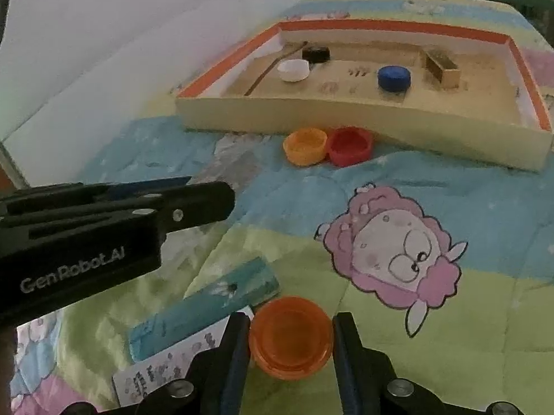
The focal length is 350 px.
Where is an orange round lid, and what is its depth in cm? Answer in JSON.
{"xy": [292, 335], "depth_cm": 11.4}
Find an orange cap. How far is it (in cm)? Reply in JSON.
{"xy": [304, 146], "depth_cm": 23.5}
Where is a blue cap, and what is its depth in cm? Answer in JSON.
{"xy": [394, 78], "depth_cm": 26.8}
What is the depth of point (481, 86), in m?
0.27
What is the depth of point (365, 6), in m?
0.54
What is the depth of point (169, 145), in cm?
28.3
